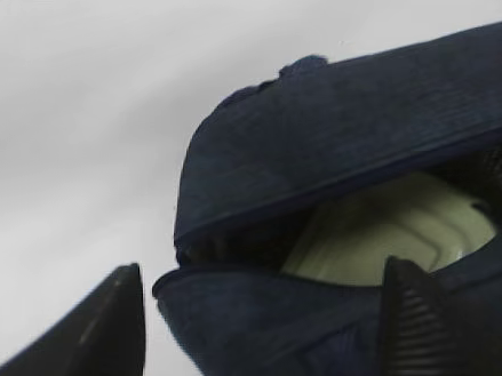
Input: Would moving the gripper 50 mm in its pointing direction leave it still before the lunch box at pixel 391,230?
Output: yep
